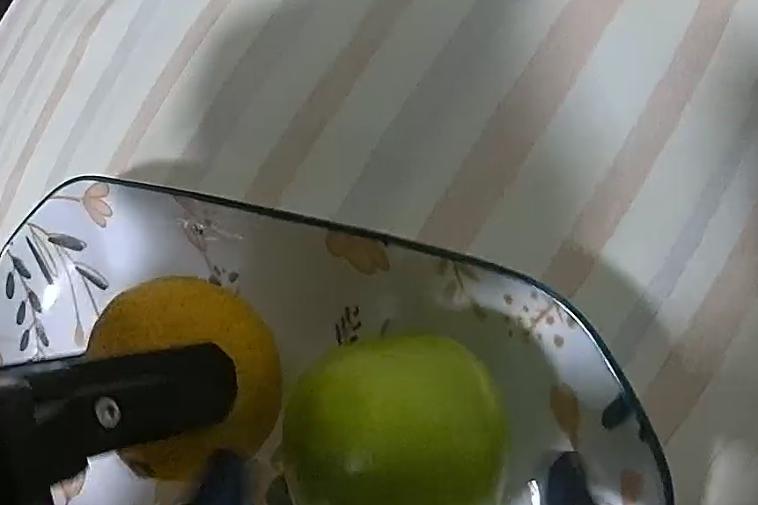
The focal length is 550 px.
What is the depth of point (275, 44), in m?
0.19
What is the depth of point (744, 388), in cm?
13.2
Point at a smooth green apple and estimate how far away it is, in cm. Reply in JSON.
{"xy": [396, 452], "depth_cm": 10.3}
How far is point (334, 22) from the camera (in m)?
0.18
